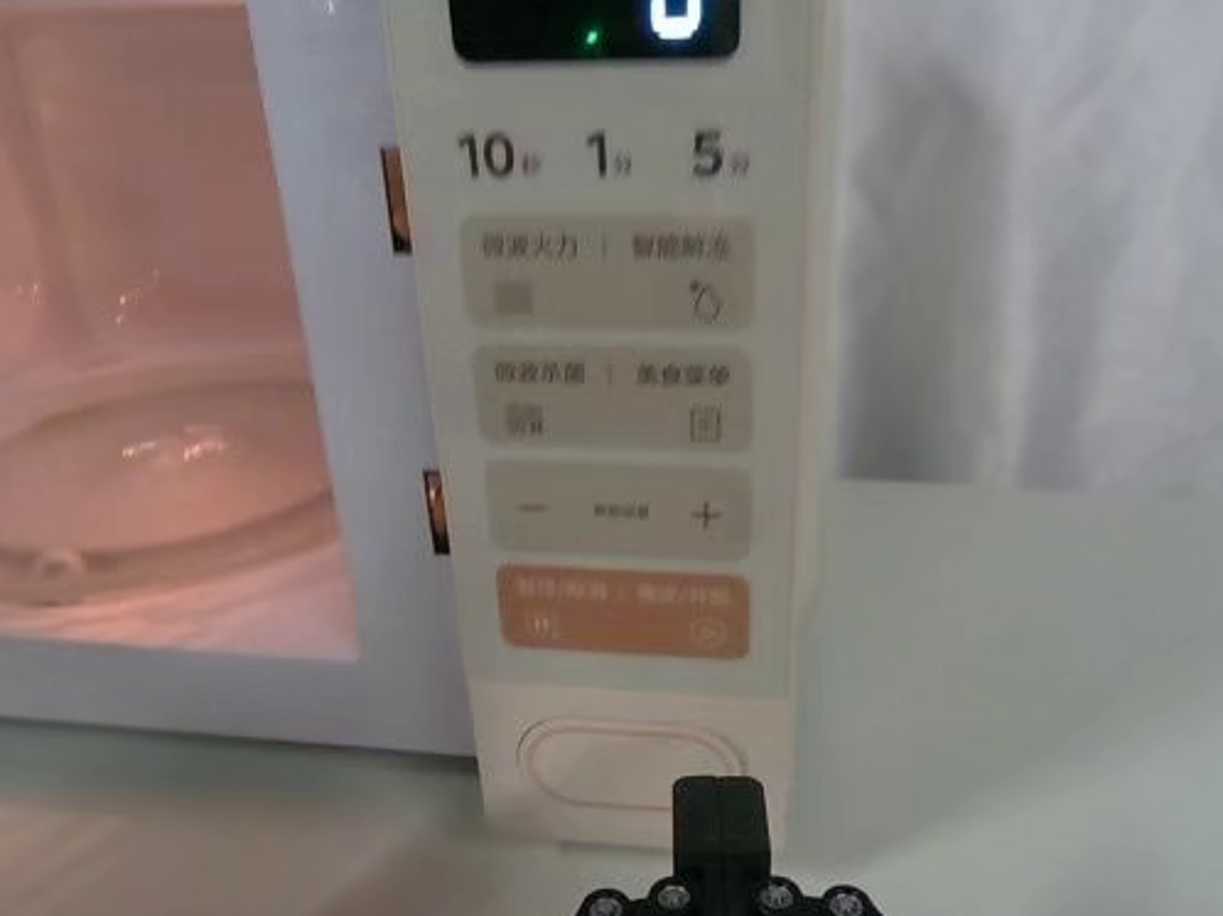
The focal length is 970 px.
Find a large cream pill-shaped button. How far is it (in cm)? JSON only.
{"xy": [585, 762], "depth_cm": 24.5}
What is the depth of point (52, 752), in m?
0.308
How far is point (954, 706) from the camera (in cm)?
32.6
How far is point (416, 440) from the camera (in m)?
0.213
